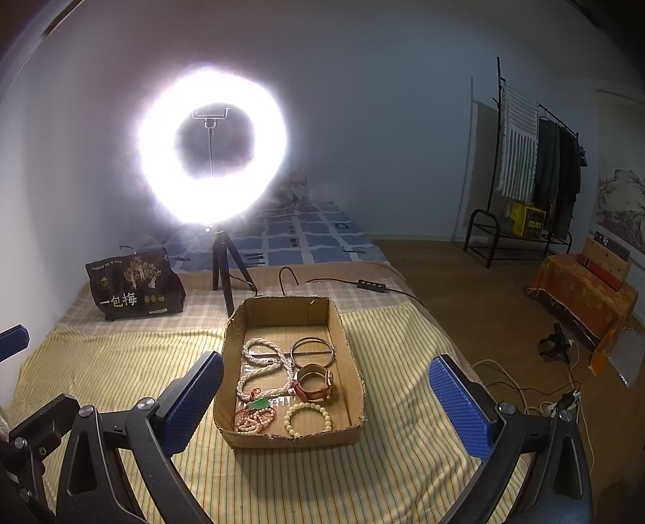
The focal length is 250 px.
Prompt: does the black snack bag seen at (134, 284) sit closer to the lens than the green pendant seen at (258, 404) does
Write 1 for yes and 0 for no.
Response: 0

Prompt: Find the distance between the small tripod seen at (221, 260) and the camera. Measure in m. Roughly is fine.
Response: around 0.48 meters

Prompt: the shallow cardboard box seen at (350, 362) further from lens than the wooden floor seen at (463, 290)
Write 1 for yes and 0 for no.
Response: 0

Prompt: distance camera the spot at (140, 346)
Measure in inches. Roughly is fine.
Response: around 15 inches

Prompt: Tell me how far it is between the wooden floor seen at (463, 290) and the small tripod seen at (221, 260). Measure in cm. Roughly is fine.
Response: around 132 centimeters

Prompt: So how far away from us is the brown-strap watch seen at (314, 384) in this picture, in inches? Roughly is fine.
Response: around 14 inches

